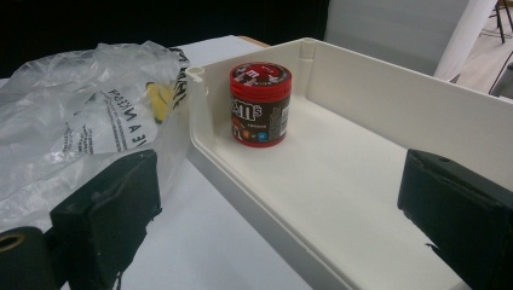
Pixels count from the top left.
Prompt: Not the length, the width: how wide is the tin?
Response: Just about 0.058m.

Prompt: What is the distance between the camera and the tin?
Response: Depth: 0.257m.

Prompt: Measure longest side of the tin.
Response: 0.089m or so.

